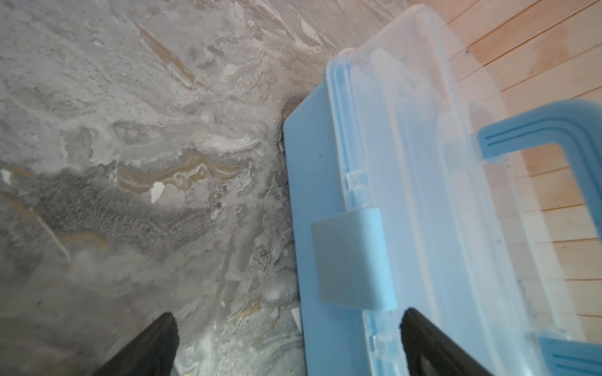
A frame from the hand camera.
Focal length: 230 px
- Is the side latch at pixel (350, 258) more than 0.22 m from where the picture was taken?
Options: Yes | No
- No
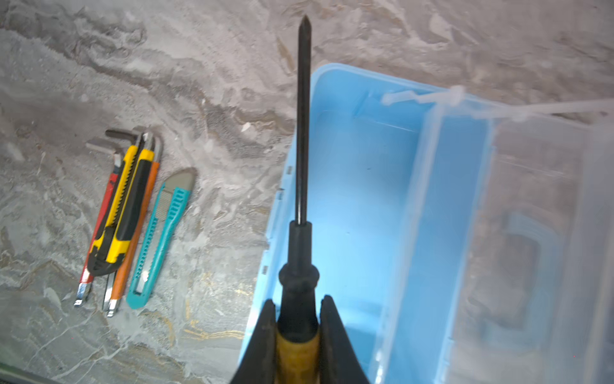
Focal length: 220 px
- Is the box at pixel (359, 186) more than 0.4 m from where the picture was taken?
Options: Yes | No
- No
